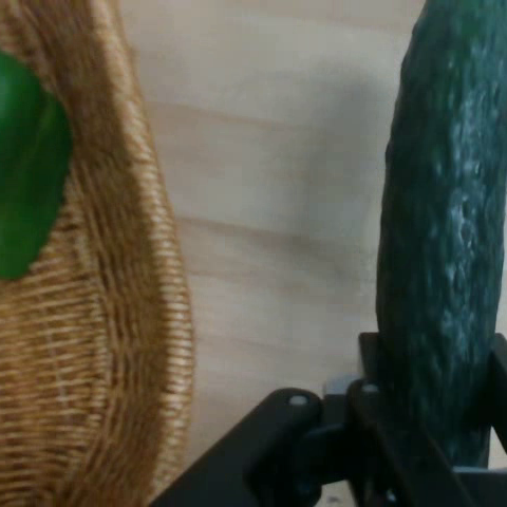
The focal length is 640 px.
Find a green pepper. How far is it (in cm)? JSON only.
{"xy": [22, 170], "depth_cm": 22.9}
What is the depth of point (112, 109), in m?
0.204
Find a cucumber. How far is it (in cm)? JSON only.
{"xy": [450, 221], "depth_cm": 15.3}
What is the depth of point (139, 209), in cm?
19.9
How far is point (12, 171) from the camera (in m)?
0.224
